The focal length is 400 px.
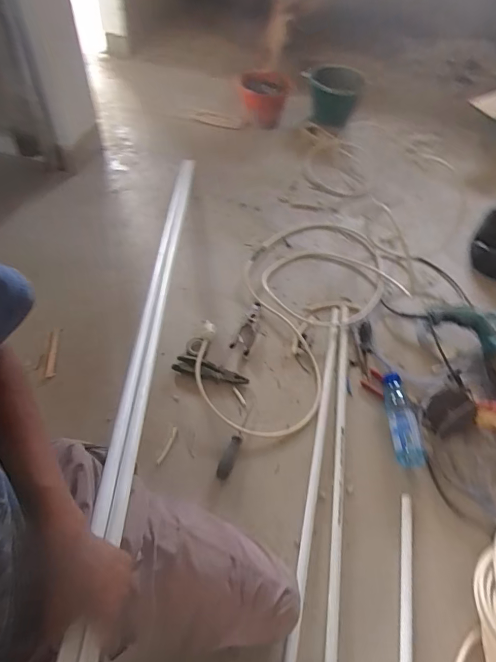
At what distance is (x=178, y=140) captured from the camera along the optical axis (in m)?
1.575

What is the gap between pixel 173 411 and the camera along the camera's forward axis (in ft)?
3.028

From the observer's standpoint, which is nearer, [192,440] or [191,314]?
[192,440]

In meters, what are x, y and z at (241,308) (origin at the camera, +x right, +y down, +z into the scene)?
(-0.017, -0.062, 1.108)

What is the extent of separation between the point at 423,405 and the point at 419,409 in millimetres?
14

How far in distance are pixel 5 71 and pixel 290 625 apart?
5.271ft

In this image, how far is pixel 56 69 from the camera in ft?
4.101

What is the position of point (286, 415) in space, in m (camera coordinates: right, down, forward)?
(0.092, 0.199, 0.955)

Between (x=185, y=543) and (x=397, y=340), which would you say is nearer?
(x=185, y=543)

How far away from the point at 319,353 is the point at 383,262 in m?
0.435

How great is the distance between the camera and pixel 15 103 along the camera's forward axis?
4.222 ft

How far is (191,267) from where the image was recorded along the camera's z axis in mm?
1165

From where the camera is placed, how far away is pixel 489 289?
123.5cm

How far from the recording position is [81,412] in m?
0.974

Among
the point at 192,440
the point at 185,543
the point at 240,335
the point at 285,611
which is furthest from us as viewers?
the point at 240,335

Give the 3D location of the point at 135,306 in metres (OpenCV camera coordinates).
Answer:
(-0.316, -0.069, 1.126)

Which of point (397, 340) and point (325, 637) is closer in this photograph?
point (325, 637)

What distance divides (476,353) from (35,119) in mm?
1535

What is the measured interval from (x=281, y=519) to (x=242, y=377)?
1.081ft

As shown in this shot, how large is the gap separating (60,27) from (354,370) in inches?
51.41

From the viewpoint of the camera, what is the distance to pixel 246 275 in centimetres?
117.7

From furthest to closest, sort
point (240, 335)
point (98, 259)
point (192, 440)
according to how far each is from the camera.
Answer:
point (98, 259) > point (240, 335) > point (192, 440)

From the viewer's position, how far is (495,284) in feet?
4.090
